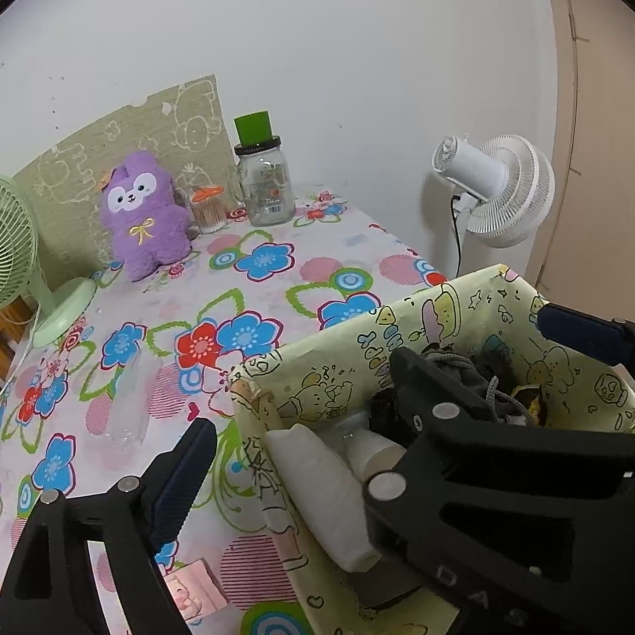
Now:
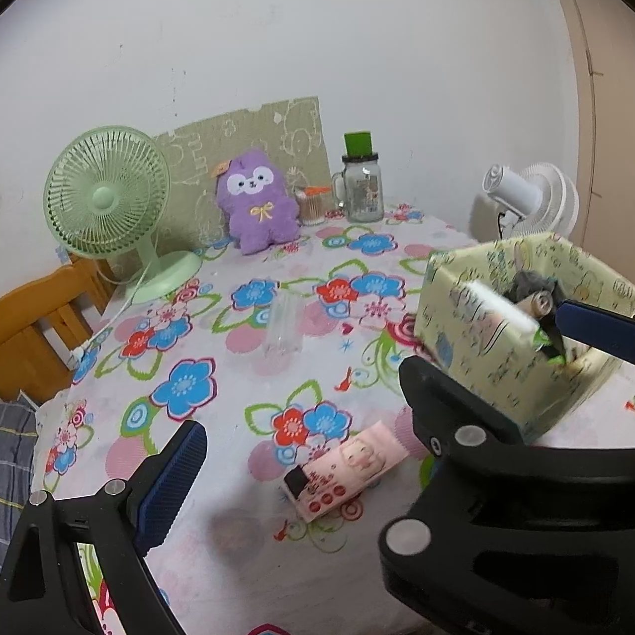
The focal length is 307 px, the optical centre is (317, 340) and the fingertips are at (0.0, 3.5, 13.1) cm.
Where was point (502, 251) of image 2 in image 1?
[393, 324]
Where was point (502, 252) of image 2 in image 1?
[394, 325]
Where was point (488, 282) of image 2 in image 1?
[365, 375]
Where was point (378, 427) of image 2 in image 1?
[200, 567]
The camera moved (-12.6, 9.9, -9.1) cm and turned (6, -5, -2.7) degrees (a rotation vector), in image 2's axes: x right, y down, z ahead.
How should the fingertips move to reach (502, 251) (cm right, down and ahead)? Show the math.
In image 1: (393, 324)
Lens distortion: too large to triangulate
Depth by eye ~ 25.6 cm
Right of the camera ~ 18.4 cm
Down from the camera ~ -8.8 cm
Offset = (right, down, depth) - fingertips = (18.4, -8.8, 25.6) - (0.0, 3.5, 13.1) = (18.4, -12.3, 12.5) cm
Is that point where the fingertips would close? no
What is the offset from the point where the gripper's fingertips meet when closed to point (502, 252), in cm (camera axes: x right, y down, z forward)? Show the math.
In image 1: (394, 325)
Lens distortion: too large to triangulate
Depth by eye ~ 25.7 cm
Right of the camera ~ 18.5 cm
Down from the camera ~ -8.8 cm
Offset = (right, down, depth) - fingertips = (18.5, -8.8, 25.7) - (0.0, 3.5, 13.1) = (18.5, -12.3, 12.6) cm
Is that point where the fingertips would close? no
